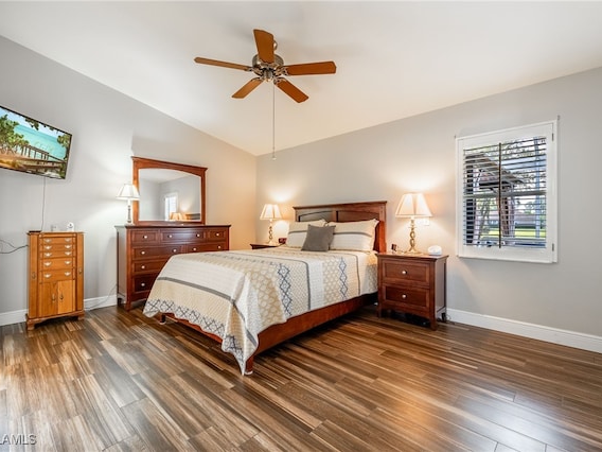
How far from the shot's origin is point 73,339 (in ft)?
9.51

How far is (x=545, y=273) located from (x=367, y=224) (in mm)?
1887

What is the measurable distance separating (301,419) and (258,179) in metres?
4.83

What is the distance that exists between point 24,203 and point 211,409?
346cm

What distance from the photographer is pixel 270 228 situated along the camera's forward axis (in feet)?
18.2

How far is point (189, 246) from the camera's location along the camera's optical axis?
4.51 meters

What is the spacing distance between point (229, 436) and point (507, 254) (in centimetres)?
305

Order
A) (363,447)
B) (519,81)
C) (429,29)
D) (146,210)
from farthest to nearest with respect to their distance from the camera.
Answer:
(146,210) → (519,81) → (429,29) → (363,447)

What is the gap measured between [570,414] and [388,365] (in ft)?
3.59

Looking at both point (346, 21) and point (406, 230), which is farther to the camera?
point (406, 230)

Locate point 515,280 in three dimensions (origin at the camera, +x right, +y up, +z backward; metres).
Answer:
(2.21, -0.56, -3.03)

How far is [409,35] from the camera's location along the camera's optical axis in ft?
8.27

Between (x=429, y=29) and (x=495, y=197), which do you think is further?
(x=495, y=197)

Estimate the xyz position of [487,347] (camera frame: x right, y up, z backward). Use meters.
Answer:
(1.71, -1.11, -2.71)

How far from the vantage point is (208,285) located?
8.64 ft

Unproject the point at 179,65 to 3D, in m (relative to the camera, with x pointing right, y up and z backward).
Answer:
(-1.40, 1.86, -3.42)

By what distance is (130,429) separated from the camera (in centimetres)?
163

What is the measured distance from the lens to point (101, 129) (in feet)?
13.3

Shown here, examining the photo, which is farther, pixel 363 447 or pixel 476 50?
pixel 476 50

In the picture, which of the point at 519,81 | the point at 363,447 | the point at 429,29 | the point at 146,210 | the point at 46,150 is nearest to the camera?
the point at 363,447

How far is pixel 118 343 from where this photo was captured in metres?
2.79

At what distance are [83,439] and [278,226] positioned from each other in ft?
14.0

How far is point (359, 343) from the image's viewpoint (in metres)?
2.82
